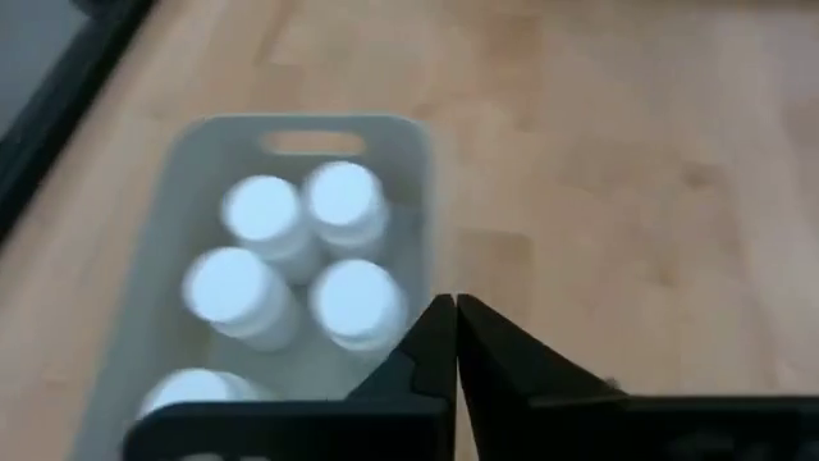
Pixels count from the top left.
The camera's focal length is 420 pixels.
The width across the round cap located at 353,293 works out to 40 mm.
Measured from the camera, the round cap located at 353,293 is 187 mm away.
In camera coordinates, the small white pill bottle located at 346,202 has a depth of 204 mm.
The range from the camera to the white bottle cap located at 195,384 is 168 mm.
